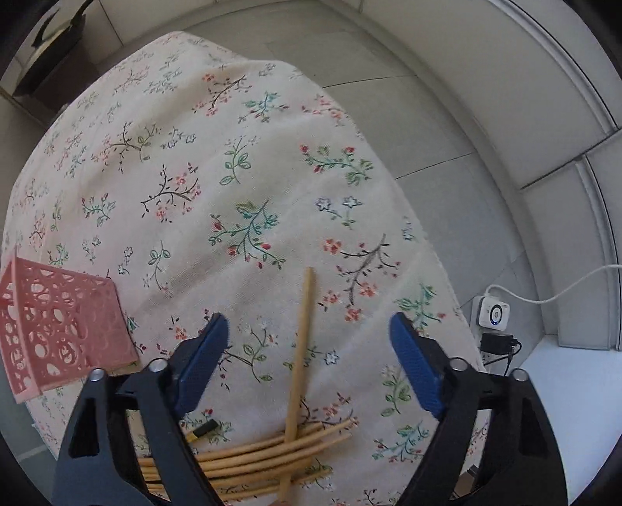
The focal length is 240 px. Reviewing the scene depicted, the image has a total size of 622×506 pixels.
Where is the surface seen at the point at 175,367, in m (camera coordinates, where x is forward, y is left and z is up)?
(0.069, 0.048, -0.040)

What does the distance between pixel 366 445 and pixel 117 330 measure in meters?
0.201

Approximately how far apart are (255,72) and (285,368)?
25.5 cm

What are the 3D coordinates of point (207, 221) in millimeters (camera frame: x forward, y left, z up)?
(150, 69, 22)

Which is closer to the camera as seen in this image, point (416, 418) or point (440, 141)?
point (416, 418)

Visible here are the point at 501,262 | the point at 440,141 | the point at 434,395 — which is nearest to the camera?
the point at 434,395

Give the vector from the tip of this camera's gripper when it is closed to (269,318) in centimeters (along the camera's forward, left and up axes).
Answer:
(1.3, 2.5, -0.5)

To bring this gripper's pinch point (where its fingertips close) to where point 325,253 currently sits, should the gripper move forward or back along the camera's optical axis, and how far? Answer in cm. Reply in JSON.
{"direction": "forward", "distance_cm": 2.1}

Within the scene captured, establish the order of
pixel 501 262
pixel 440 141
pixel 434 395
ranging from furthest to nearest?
pixel 440 141 → pixel 501 262 → pixel 434 395

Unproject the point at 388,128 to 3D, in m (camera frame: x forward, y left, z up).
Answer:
(0.476, -0.177, 0.289)

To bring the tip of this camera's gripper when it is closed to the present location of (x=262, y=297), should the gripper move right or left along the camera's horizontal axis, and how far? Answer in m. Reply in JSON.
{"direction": "left", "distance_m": 0.029}

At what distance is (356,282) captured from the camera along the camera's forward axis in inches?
5.87

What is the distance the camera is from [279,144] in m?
0.161

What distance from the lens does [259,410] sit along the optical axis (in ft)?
0.434

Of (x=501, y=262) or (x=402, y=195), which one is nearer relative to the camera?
(x=402, y=195)

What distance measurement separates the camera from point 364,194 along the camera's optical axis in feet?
0.527

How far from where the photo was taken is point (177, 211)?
0.494ft

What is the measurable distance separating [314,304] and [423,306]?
74 mm

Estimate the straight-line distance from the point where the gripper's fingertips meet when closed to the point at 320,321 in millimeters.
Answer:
16

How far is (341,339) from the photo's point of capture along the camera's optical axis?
0.469ft

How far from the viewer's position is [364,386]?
139 mm

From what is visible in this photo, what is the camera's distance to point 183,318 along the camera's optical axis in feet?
0.457

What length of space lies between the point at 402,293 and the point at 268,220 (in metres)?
0.100

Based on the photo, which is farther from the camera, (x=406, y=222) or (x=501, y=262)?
(x=501, y=262)

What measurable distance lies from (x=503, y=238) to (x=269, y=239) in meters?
0.586

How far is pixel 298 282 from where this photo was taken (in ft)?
0.484

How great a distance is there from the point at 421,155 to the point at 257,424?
22.09 inches
